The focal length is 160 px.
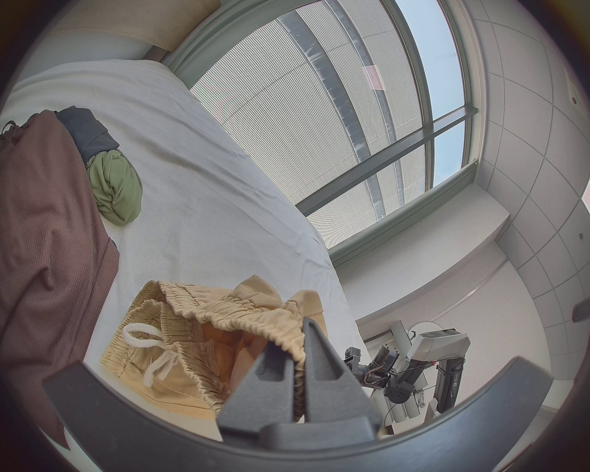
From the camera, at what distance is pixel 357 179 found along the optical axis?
1373mm

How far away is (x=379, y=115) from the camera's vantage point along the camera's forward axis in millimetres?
1077

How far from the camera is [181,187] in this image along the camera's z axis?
1.055ft

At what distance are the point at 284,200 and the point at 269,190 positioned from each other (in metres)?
0.214

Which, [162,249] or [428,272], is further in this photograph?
[428,272]

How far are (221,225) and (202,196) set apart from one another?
9.2 cm

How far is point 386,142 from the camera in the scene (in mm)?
1290

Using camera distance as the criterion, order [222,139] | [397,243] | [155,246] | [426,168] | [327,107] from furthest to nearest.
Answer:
[397,243] → [426,168] → [327,107] → [222,139] → [155,246]

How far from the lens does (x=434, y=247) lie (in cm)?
165.8

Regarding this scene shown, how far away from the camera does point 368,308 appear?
178.9 centimetres

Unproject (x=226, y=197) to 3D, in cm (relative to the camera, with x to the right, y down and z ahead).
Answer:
(-21.9, -12.6, 48.3)

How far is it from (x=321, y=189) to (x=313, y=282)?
41.00 inches

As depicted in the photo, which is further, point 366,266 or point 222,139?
point 366,266

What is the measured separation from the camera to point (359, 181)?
4.560 ft

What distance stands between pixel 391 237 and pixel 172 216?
7.619 feet

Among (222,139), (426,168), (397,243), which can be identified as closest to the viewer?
(222,139)

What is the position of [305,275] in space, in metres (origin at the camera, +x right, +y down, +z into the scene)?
(0.049, 0.182, 0.722)

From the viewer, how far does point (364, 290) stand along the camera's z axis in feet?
6.279

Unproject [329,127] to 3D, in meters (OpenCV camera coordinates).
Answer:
(0.277, -0.868, 1.108)

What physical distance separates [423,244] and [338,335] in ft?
6.194

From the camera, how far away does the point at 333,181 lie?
4.888ft

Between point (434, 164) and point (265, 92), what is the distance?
1.988 m
